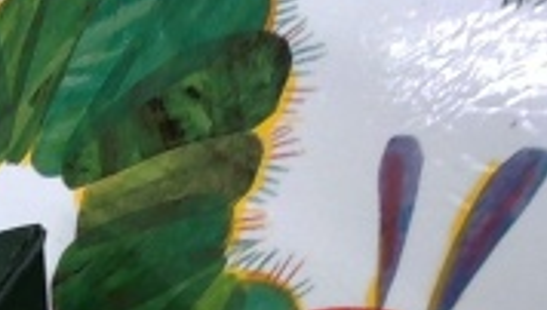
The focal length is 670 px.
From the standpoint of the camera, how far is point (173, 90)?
96mm

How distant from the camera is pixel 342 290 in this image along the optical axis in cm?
9.1

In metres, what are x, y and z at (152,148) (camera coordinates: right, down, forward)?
(-0.018, -0.001, 0.099)

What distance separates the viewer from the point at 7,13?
0.412 ft

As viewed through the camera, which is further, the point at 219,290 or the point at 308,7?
the point at 308,7

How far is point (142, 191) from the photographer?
9.7 centimetres

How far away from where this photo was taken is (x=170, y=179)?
9.6 centimetres

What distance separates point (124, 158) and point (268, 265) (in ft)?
0.094

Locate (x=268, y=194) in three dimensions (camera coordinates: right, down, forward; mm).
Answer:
(-1, 5, 90)

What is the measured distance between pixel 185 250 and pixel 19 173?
31 mm

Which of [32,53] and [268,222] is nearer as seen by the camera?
[268,222]

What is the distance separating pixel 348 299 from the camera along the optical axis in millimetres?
91

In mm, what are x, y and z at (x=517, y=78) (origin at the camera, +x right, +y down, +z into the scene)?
(33, -10, 96)

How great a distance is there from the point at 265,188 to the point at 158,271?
0.062ft

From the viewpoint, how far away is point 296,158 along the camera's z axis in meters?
0.093

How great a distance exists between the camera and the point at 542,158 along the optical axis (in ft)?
0.299

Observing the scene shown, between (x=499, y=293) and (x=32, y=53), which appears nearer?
(x=499, y=293)

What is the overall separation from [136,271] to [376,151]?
3.9 centimetres

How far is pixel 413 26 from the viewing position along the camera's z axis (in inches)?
4.13

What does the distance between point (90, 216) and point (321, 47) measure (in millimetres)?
45

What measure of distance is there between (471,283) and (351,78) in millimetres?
36
